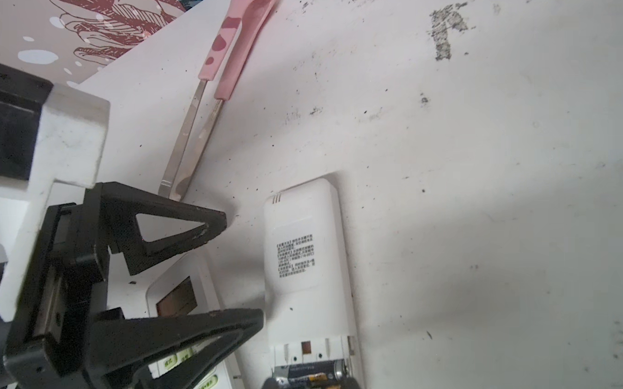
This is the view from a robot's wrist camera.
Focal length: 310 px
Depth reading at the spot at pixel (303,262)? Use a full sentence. The range from the camera to the spot at pixel (303,262) is 0.186 meters.
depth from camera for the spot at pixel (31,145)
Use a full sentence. In camera coordinates, the spot at pixel (31,145) has a depth of 0.113 meters.
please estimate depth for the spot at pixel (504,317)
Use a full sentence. The spot at pixel (504,317) has a depth from the camera of 0.146 meters.
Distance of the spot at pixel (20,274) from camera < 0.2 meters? Yes
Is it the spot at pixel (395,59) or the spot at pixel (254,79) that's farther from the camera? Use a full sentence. Of the spot at pixel (395,59) and the spot at pixel (254,79), the camera is farther from the spot at pixel (254,79).
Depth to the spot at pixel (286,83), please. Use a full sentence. The depth at the spot at pixel (286,83) is 0.283 meters.
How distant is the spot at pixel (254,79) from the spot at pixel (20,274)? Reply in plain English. Straight-line distance, the spot at pixel (20,274) to the spot at pixel (254,79): 0.236 meters.
